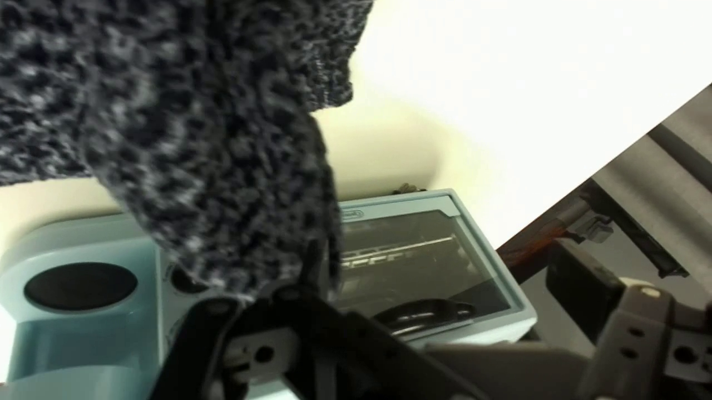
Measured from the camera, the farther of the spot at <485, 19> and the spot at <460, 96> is the spot at <460, 96>.
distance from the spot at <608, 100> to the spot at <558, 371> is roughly 0.514 meters
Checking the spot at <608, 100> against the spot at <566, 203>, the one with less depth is the spot at <608, 100>.
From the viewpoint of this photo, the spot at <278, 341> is 0.114 meters away.
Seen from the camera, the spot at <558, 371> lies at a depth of 0.088 meters.
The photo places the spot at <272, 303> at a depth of 0.113 meters.
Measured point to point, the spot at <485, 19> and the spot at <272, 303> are 0.323 meters apart.
